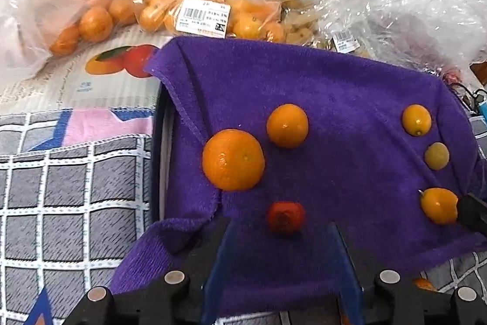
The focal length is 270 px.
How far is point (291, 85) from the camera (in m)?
0.25
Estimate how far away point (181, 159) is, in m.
0.18
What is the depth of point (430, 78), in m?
0.29
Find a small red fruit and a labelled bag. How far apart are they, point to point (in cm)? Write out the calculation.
Small red fruit: at (285, 217), depth ≈ 16.5 cm
Labelled bag: at (155, 7), depth ≈ 23.4 cm
Offset in the image plane ≈ 24.1 cm
Depth offset = 23.4 − 16.5 = 6.9 cm
Total distance = √(offset in the image plane² + depth offset²) = √(24.1² + 6.9²) = 25.1 cm
